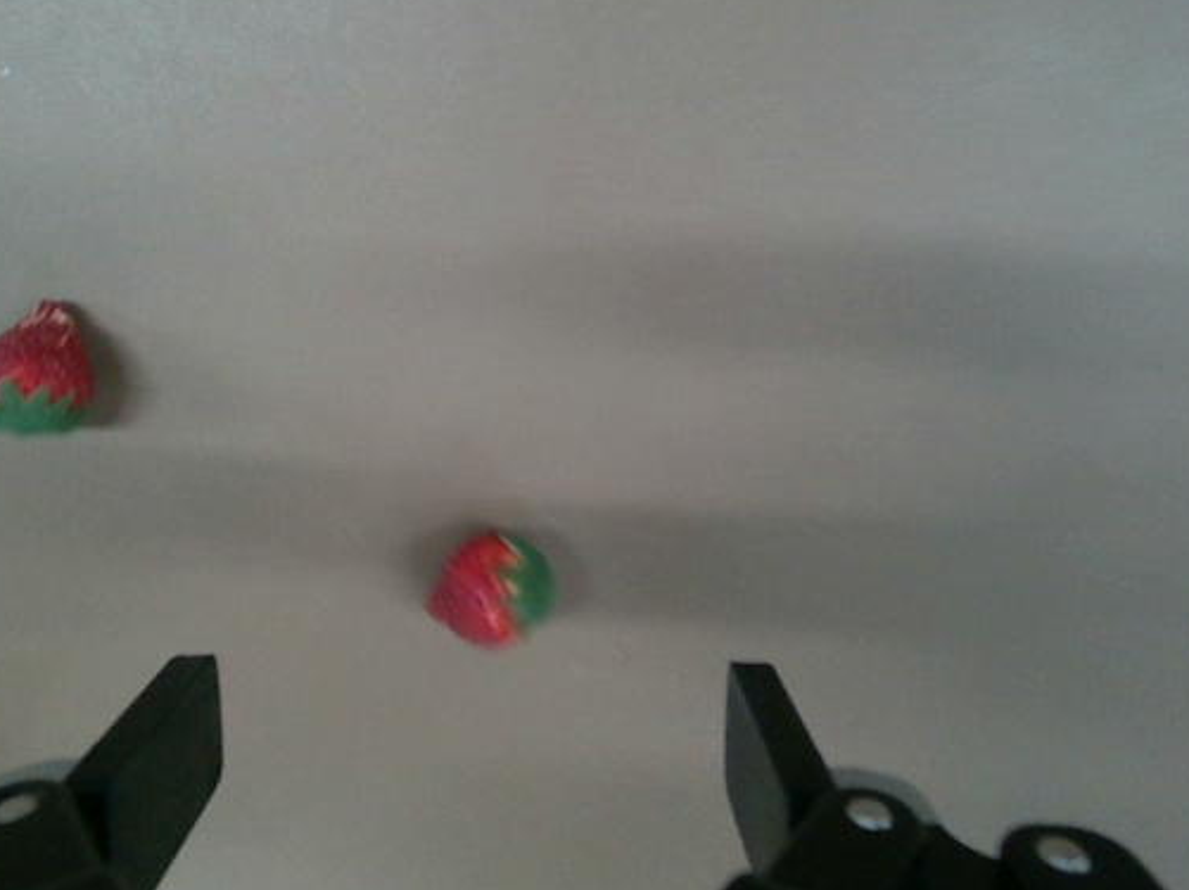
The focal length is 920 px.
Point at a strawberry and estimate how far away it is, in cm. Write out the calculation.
Position in the image: (492, 587)
Opposite edges: (463, 639), (528, 541)
Size in the image = √((528 − 463)² + (639 − 541)²) = 118 px
Actual size ≈ 3.4 cm
Distance from the camera = focal length × actual size ÷ size in the image = 920 × 3.4 ÷ 118 = 26.5 cm
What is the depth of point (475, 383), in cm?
27.0
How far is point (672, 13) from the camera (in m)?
0.247
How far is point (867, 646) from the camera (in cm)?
28.8
